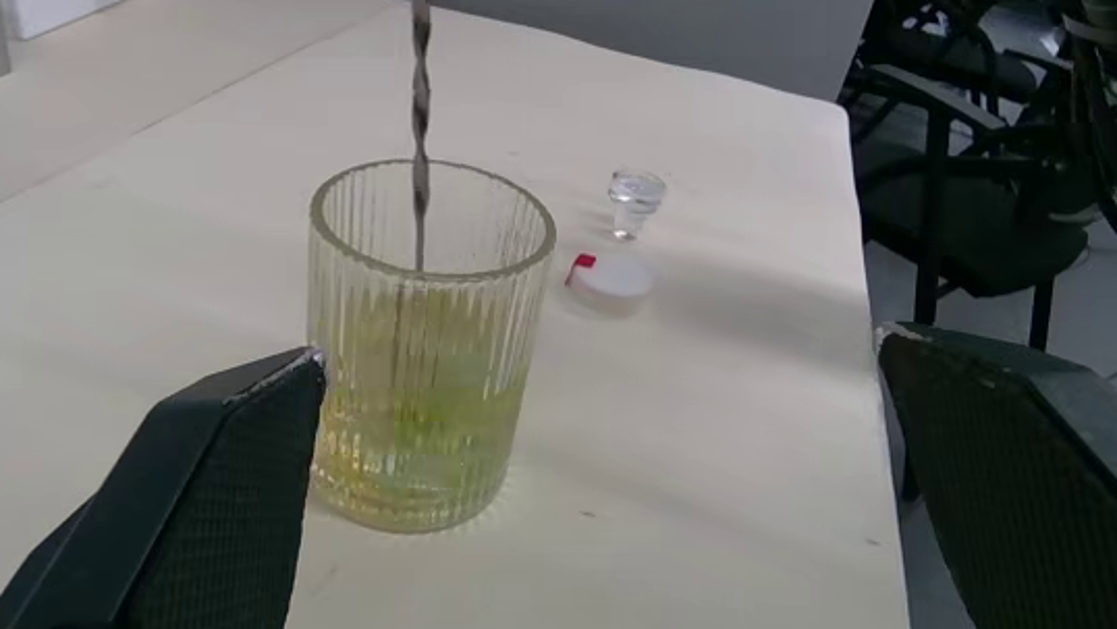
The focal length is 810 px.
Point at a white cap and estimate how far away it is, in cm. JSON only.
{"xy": [613, 283], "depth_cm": 38.7}
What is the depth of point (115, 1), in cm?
60.0
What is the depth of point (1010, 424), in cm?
7.4
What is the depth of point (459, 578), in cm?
24.9
